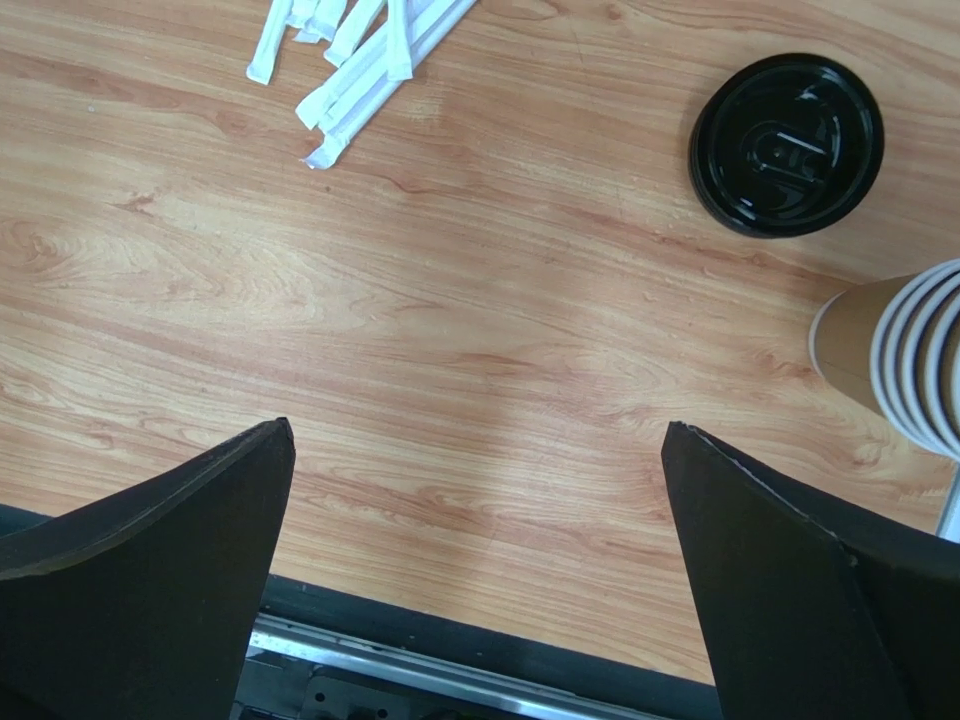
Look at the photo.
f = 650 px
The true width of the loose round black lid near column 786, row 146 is 9.4 cm.
